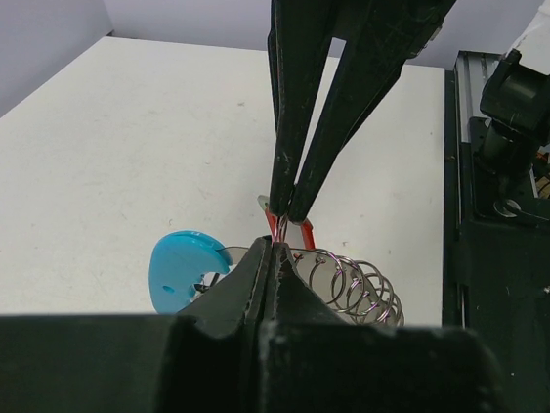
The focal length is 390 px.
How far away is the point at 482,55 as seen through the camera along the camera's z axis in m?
0.69

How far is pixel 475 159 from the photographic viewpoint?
0.50 meters

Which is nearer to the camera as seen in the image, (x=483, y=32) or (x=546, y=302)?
(x=546, y=302)

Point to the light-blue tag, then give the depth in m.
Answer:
[185, 269], 0.190 m

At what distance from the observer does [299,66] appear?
111 mm

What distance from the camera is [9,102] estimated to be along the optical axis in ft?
2.21

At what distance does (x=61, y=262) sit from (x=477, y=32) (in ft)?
2.43

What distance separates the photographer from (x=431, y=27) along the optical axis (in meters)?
0.10

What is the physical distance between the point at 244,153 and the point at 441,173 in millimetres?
269

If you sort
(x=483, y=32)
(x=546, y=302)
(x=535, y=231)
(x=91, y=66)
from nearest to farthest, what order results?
(x=546, y=302) < (x=535, y=231) < (x=483, y=32) < (x=91, y=66)

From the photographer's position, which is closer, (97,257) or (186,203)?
(97,257)

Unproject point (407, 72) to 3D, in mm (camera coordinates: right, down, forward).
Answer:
(236, -237, 673)

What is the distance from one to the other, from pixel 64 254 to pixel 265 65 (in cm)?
47.3

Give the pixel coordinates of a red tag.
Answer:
(304, 232)

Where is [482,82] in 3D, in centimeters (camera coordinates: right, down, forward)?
(35.1, -20.9, 63.5)

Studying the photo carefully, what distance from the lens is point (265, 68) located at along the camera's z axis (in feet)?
2.32

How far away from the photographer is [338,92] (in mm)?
113

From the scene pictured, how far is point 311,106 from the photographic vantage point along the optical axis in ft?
0.39

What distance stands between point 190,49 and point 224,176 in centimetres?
38.8
